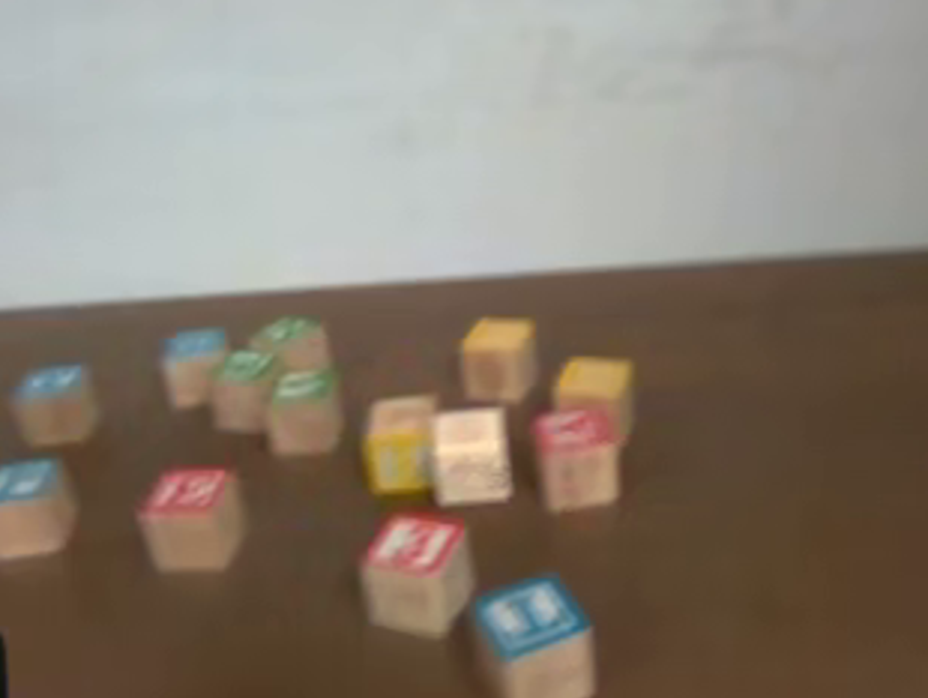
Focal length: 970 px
The yellow-topped cube seen at 501,346 is at a depth of 49.5 cm.
Looking at the wooden cube seen at 414,573 and the yellow cube seen at 594,381, what sits nearer the lens is the wooden cube.
Edge to edge, the wooden cube seen at 414,573 spans 4.2 cm.
